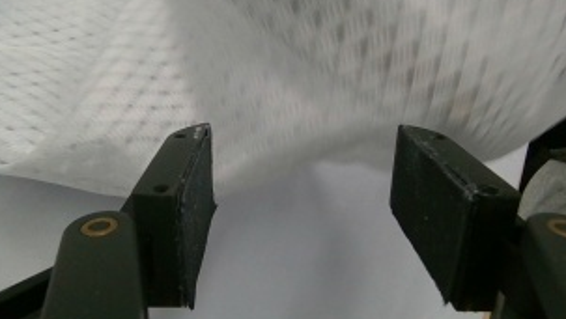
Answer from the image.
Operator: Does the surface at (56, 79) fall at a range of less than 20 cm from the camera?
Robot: Yep
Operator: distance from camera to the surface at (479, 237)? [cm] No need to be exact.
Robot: ~8 cm
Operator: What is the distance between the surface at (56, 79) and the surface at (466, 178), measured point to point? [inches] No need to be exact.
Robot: ~6 in
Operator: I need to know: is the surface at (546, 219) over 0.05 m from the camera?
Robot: Yep
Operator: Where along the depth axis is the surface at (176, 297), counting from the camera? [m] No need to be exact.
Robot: ~0.08 m
